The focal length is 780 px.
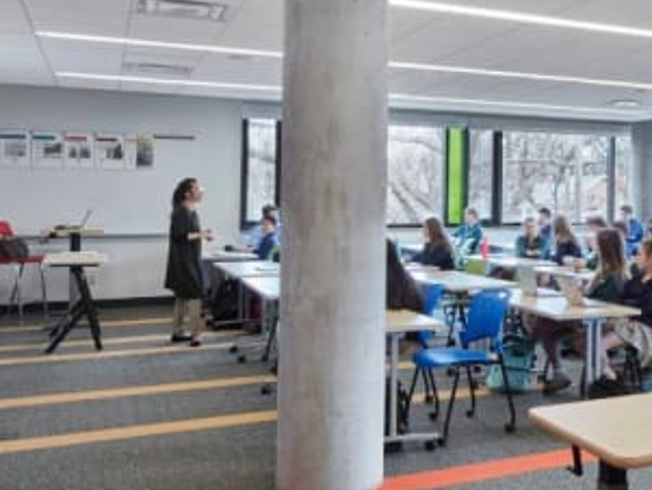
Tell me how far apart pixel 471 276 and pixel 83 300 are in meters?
3.79

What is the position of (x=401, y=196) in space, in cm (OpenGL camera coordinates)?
(127, 81, -1280)

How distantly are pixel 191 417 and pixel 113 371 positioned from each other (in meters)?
1.78

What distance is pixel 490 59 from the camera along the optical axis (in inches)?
294

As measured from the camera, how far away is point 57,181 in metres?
11.1

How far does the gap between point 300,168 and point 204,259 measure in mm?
6303

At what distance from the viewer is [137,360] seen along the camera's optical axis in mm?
7746

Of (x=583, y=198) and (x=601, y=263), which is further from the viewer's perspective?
(x=583, y=198)

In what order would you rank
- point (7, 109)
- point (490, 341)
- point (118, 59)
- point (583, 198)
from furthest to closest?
point (583, 198) → point (7, 109) → point (118, 59) → point (490, 341)

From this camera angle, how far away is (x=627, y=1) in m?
4.90

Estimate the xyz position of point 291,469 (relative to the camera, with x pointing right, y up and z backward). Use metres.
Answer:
(-0.15, -1.13, -4.21)

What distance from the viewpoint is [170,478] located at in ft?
15.2

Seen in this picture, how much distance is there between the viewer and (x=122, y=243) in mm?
11335

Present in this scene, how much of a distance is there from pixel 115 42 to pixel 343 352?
4526mm

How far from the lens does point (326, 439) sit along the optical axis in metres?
4.12

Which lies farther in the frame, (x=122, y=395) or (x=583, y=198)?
(x=583, y=198)

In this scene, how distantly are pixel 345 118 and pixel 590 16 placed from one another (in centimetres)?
255

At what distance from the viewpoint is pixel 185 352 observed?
8082 millimetres

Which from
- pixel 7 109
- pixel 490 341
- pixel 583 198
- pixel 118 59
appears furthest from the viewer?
pixel 583 198

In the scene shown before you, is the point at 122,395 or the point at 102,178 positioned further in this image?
the point at 102,178

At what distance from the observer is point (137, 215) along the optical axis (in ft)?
37.2

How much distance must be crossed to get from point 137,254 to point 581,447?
31.1 ft

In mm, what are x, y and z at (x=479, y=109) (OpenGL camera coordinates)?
(2424, 2136, -12003)
